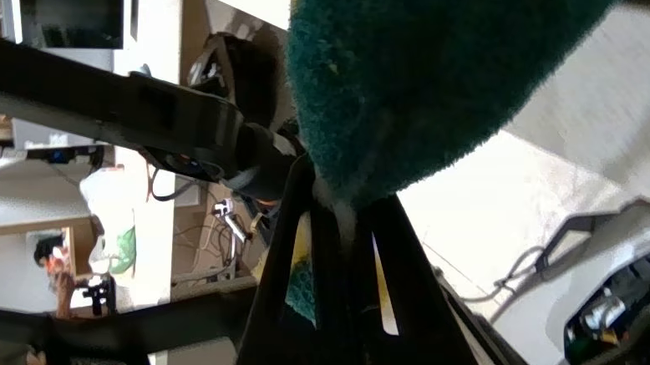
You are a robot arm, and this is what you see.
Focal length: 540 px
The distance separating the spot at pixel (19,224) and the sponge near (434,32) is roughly 3426 mm.
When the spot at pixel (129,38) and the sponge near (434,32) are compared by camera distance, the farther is the spot at pixel (129,38).
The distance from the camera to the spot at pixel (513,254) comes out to 1477 mm.
